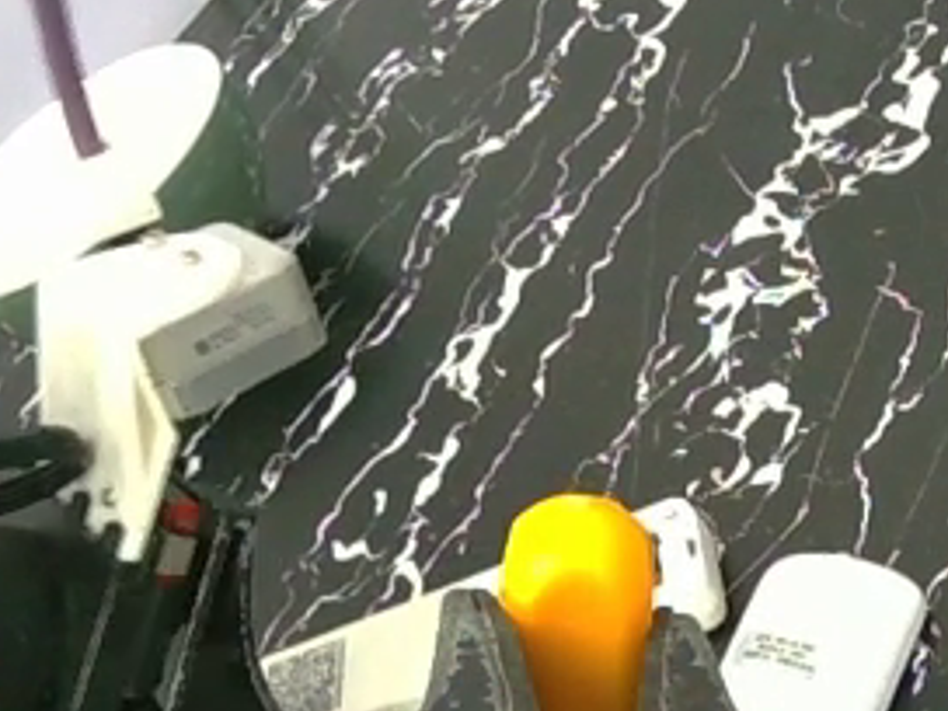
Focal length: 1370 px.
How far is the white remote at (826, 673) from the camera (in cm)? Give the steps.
True size ≈ 4.2 cm
Opposite edges: (733, 634), (890, 701)
Size in pixels = √((890 − 733)² + (701 − 634)²) = 171 px
Distance from the camera = focal length × true size ÷ size in pixels = 1370 × 4.2 ÷ 171 = 33.6 cm
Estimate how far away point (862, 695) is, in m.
0.330
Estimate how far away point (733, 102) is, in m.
0.526
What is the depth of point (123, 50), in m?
0.842
